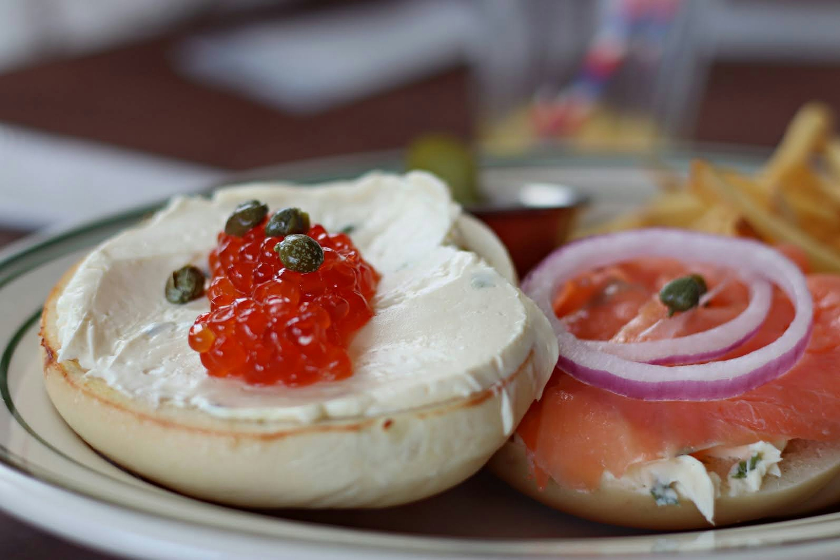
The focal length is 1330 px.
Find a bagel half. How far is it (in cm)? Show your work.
Location: (301, 447)
Endpoints: (86, 439), (523, 414)
Apparent size = sqrt((523 - 86)**2 + (439 - 414)**2) = 438 px
Actual size ~ 8.5 cm
Distance from the camera = focal length * actual size / apparent size = 1330 * 8.5 / 438 = 25.8 cm
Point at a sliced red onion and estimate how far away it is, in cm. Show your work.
Location: (686, 374)
Endpoints: (522, 288), (810, 329)
Apparent size = sqrt((810 - 522)**2 + (329 - 288)**2) = 291 px
Actual size ~ 6.6 cm
Distance from the camera = focal length * actual size / apparent size = 1330 * 6.6 / 291 = 30.2 cm
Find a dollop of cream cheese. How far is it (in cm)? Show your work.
Location: (390, 354)
Endpoints: (57, 307), (534, 307)
Apparent size = 534 - 57 = 477 px
Actual size ~ 10.1 cm
Distance from the camera = focal length * actual size / apparent size = 1330 * 10.1 / 477 = 28.2 cm
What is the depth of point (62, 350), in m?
0.275
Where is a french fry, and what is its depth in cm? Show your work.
Location: (799, 143)
Endpoints: (764, 187), (826, 106)
Apparent size = sqrt((826 - 764)**2 + (187 - 106)**2) = 102 px
Actual size ~ 3.3 cm
Distance from the camera = focal length * actual size / apparent size = 1330 * 3.3 / 102 = 43.0 cm
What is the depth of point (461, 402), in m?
0.258
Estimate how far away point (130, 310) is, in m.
0.290
